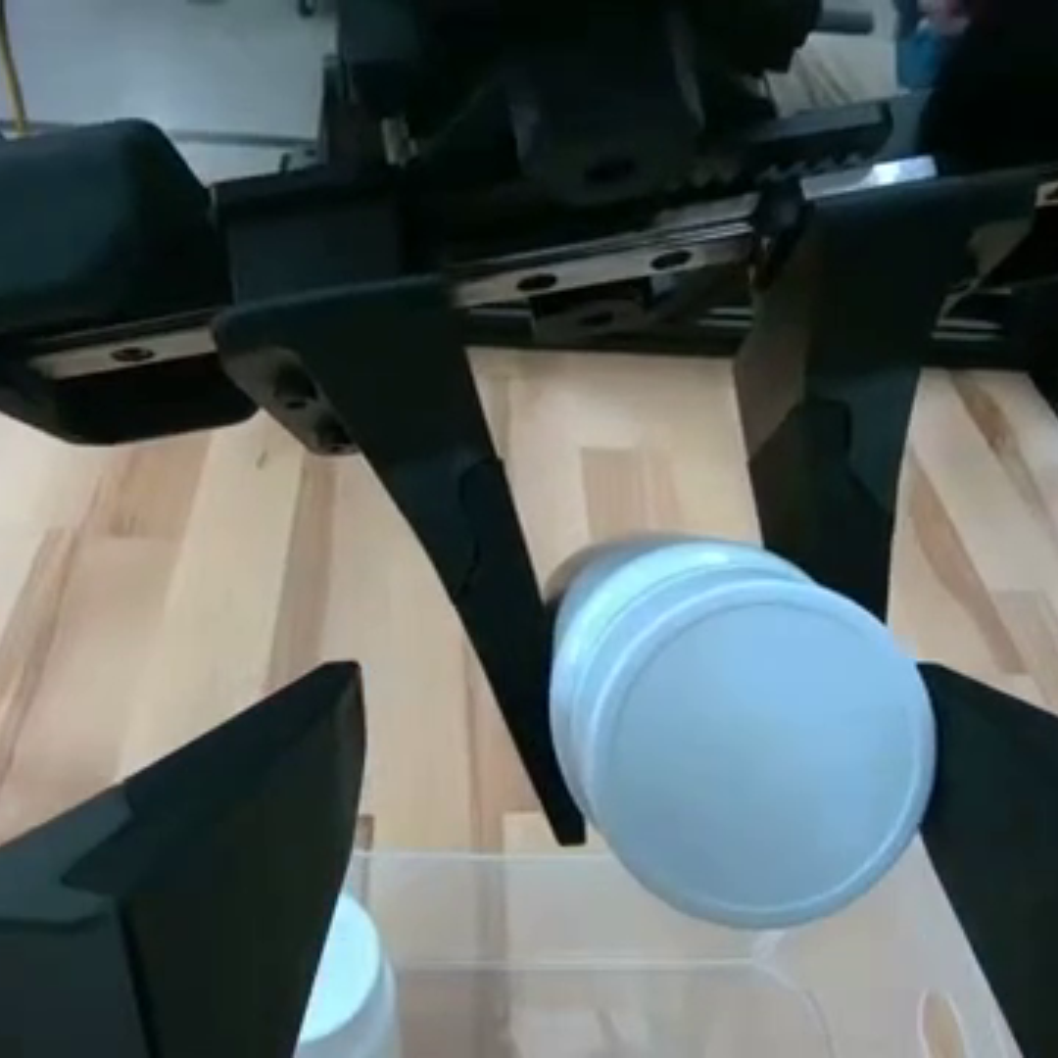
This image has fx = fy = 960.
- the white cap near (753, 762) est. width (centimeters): 4
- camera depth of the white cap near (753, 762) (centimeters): 10
